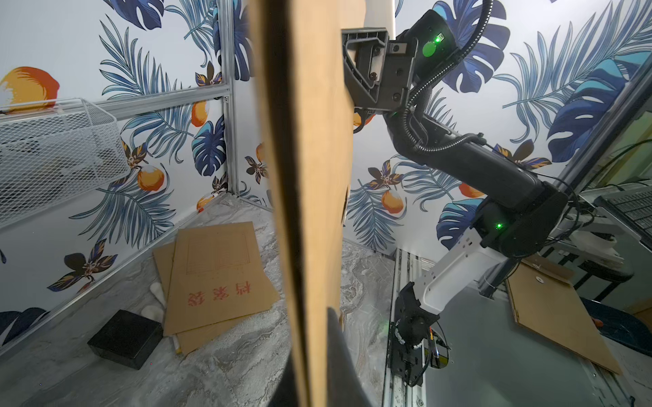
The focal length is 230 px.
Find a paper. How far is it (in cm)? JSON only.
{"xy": [220, 284], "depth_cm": 62.0}
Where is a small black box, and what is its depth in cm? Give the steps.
Position in the image: (127, 338)
Edges: (101, 329), (154, 348)
Size in the image = √((154 − 101)² + (348 − 329)²) = 56 px
True size ≈ 11.0 cm
Depth = focal length × true size ÷ size in the image = 230 × 11.0 ÷ 56 = 45.2 cm
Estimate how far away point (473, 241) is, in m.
0.430
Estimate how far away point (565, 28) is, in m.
0.483
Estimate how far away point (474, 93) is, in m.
0.578
